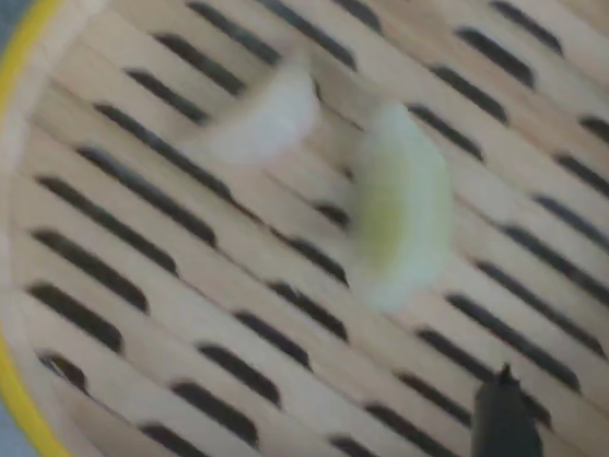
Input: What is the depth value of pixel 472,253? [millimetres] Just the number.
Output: 291
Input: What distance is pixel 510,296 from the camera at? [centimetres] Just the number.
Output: 28.9
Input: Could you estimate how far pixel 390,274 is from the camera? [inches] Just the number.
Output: 10.9
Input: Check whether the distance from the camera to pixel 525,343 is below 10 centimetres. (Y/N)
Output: N.
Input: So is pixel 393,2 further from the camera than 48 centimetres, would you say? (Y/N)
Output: N.
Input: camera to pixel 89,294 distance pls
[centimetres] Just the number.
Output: 28.6
